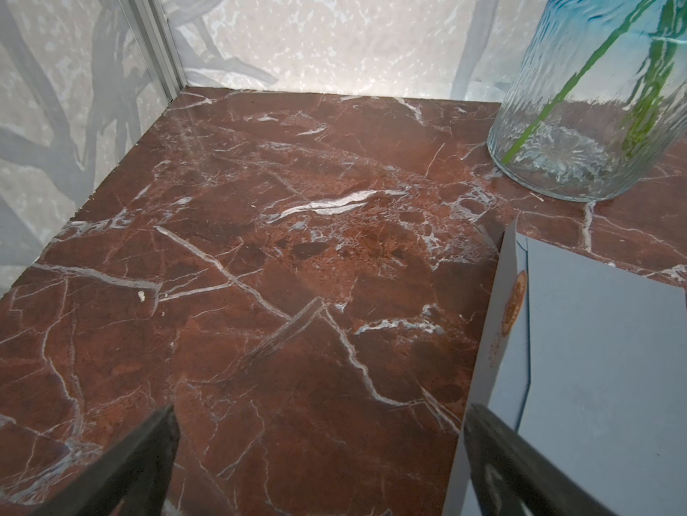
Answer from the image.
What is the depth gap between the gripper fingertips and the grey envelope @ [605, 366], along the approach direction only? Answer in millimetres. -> 60 mm
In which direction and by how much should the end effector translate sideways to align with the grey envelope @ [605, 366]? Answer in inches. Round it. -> right by 7 in
